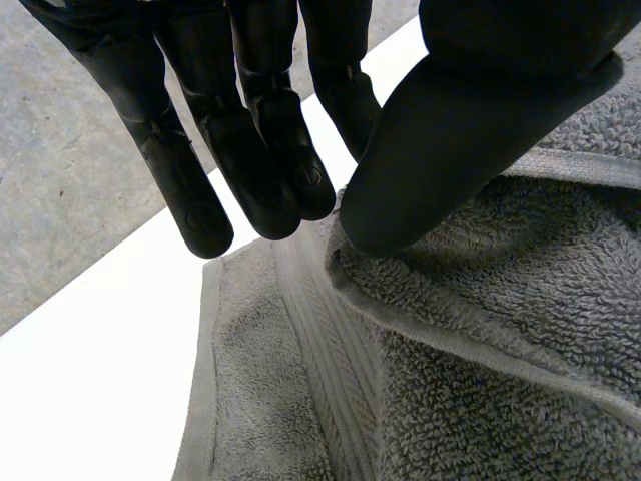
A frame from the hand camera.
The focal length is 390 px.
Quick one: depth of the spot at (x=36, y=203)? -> About 51.9 centimetres
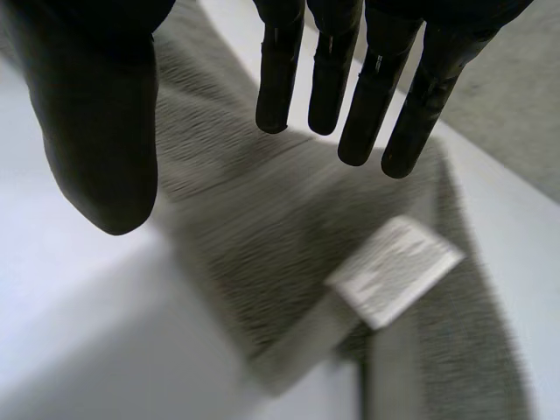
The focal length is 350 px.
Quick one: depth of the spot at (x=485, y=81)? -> About 59.6 centimetres
